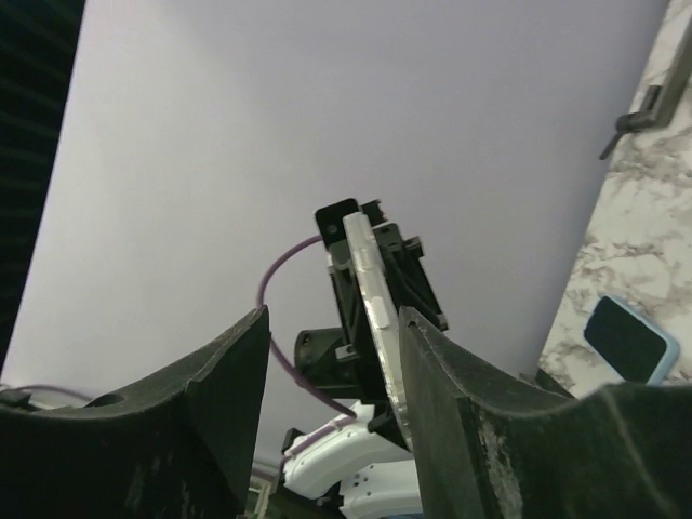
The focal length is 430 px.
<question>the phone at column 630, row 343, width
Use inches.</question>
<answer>3</answer>
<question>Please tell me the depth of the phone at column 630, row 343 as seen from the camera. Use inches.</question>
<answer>20</answer>
